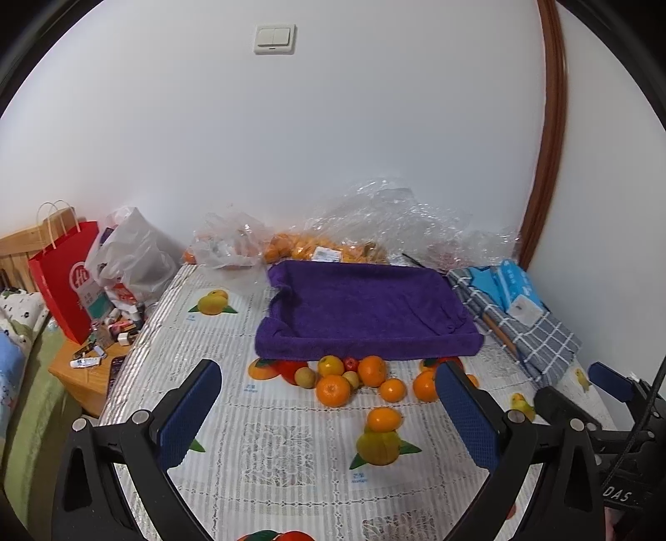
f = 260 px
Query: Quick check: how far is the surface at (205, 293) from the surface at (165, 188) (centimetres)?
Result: 34.4 centimetres
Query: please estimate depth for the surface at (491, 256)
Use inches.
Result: 24.4 inches
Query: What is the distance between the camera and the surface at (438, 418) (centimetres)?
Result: 28.3 centimetres
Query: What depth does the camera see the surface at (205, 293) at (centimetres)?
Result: 43.5 centimetres
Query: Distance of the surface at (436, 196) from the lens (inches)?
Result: 23.5 inches
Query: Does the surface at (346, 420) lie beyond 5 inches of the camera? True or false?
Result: True
